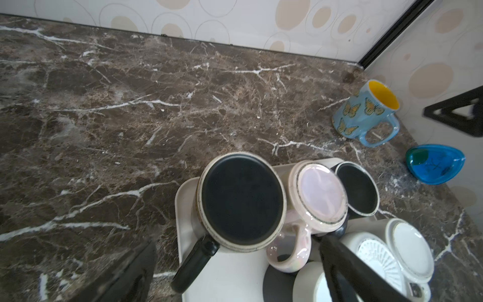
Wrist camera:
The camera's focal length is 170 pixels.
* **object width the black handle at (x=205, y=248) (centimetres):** 2.0
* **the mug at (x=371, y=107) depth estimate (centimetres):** 36.9
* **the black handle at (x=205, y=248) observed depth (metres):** 0.166
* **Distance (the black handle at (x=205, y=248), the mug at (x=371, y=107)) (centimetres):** 42.0
